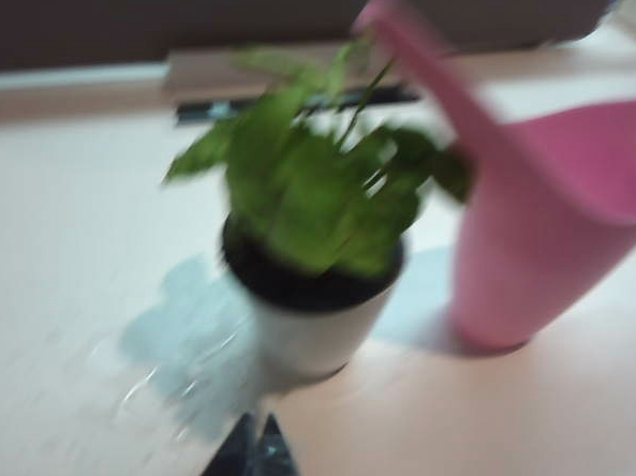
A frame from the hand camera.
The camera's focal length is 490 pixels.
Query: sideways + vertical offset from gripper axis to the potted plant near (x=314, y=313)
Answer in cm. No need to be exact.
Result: The in-plane displacement from the gripper axis to the potted plant near (x=314, y=313) amounts to 1 centimetre right and 12 centimetres down.
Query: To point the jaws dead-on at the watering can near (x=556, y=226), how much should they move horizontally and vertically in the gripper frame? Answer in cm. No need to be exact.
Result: To center the watering can near (x=556, y=226) on the tool axis, the gripper moves 16 centimetres right and 6 centimetres down.
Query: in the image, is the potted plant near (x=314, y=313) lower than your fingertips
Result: No.
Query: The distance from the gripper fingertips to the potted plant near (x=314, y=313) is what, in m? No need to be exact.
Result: The fingertips are 0.23 metres from the potted plant near (x=314, y=313).
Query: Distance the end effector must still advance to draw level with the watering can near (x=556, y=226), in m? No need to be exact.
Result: 0.21 metres along the approach axis.
